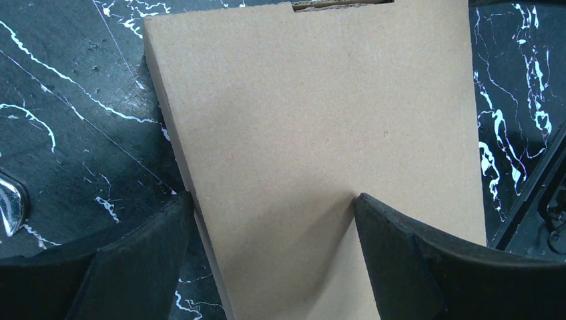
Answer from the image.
does the gripper need to shift right to line up with the paper box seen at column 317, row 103
Reply YES or NO.
YES.

Would the gripper still be short of the paper box after advancing 40 mm in the direction it points? Reply YES or NO.
NO.

